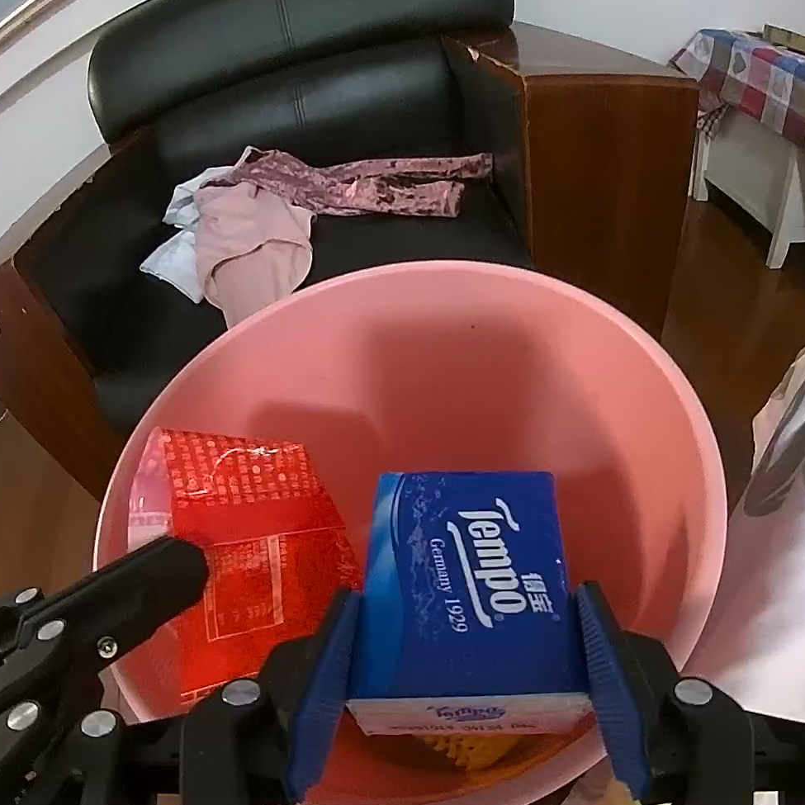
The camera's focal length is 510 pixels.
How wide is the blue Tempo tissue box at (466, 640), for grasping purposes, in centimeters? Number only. 5.0
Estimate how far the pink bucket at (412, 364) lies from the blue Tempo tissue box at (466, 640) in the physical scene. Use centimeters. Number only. 17.7
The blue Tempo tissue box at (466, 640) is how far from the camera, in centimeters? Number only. 10.9
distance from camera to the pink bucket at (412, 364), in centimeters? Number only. 25.9
